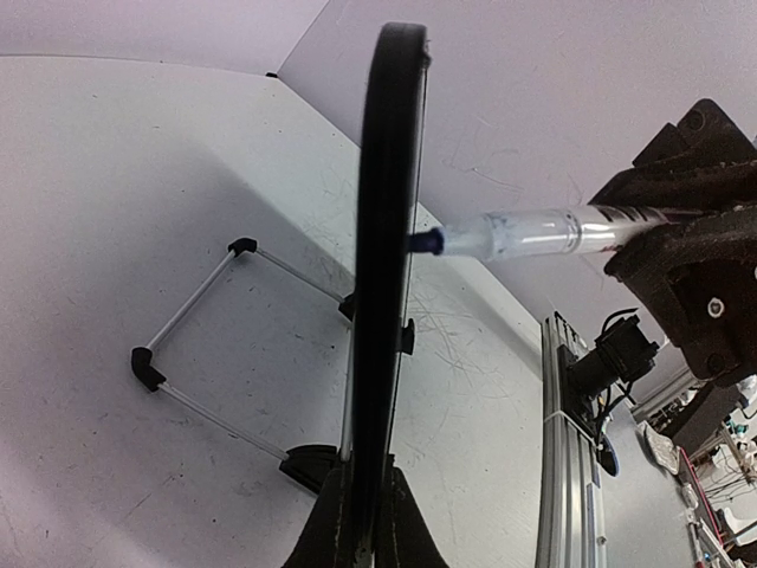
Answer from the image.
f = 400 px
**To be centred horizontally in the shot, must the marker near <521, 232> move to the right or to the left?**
left

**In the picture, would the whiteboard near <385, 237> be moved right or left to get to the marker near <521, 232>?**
right

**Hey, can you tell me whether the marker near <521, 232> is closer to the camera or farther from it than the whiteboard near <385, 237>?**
farther

